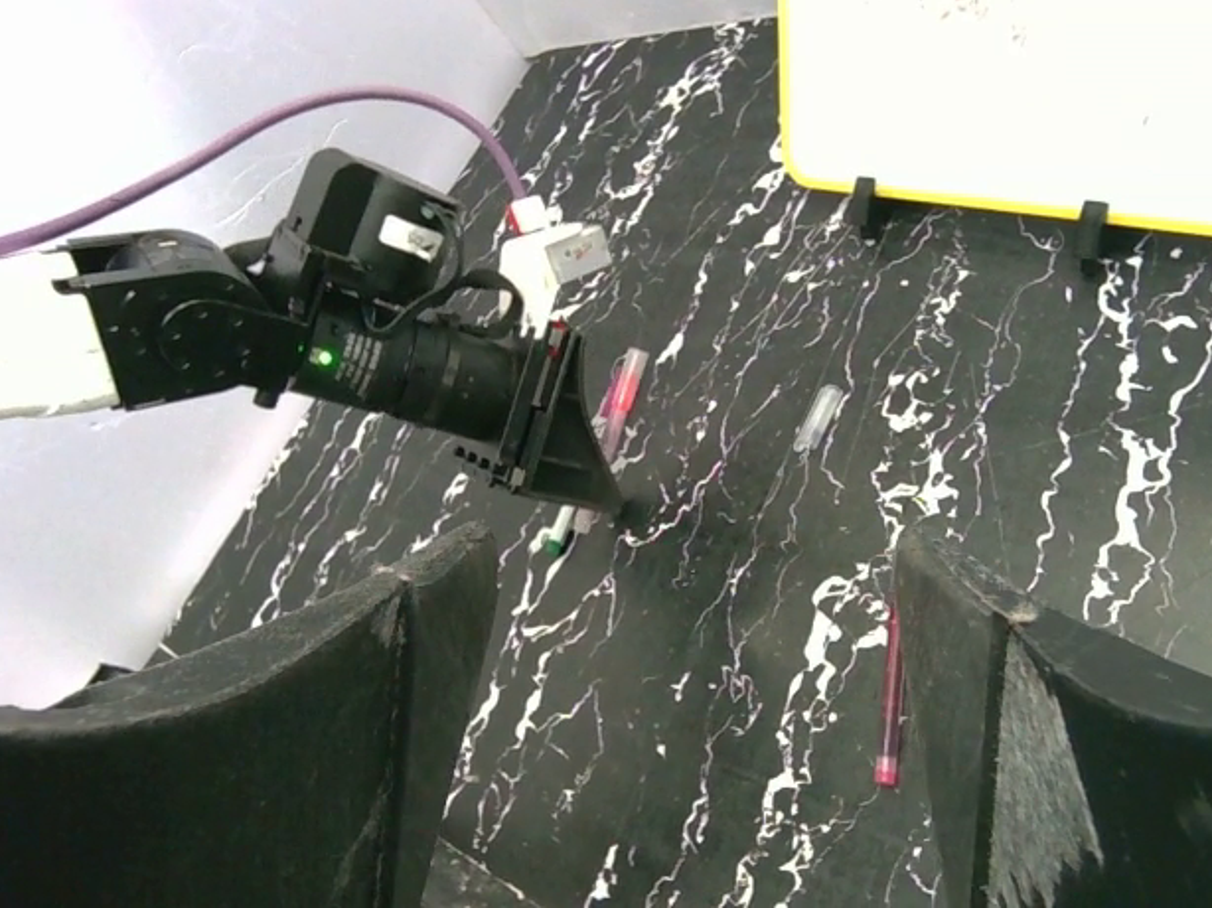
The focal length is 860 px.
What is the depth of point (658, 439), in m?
0.572
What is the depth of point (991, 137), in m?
0.495
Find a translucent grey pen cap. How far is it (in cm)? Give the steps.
Position in the image: (830, 395)
Opposite edges: (803, 450), (834, 388)
Size in the image = √((834 − 803)² + (450 − 388)²) = 69 px
Actual size ≈ 4.2 cm
Depth = focal length × actual size ÷ size in the image = 860 × 4.2 ÷ 69 = 52.3 cm
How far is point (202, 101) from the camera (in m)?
0.715
